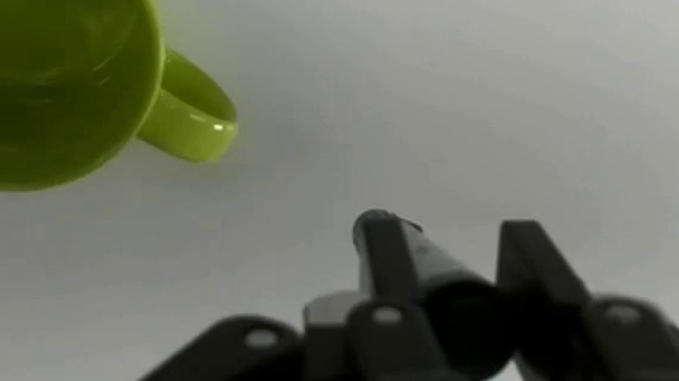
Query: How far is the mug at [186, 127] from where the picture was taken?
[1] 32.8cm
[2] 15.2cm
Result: 1
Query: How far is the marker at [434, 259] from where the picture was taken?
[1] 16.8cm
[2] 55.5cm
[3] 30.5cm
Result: 1
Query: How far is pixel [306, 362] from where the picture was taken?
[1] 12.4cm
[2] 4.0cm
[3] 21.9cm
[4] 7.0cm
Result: 1
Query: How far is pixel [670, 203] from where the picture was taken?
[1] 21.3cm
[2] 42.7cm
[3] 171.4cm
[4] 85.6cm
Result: 2
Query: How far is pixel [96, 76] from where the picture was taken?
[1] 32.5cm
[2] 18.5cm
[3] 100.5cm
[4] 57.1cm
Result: 1
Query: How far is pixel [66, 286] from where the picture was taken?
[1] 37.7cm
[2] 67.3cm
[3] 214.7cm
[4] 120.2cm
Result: 1
